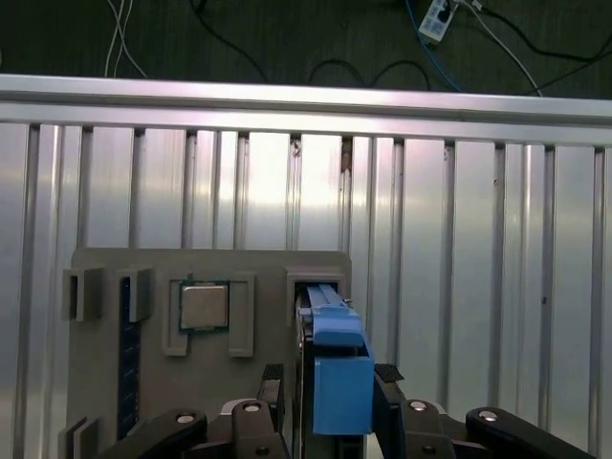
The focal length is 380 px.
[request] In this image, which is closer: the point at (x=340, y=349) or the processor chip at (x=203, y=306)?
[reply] The point at (x=340, y=349)
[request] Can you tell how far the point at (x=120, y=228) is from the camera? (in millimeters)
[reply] 289 mm
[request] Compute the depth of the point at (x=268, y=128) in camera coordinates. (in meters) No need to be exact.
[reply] 0.29 m
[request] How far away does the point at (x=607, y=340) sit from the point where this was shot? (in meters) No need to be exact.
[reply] 0.29 m
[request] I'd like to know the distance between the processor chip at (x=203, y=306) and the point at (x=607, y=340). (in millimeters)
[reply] 312 mm
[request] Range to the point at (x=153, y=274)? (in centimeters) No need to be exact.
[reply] 28 cm
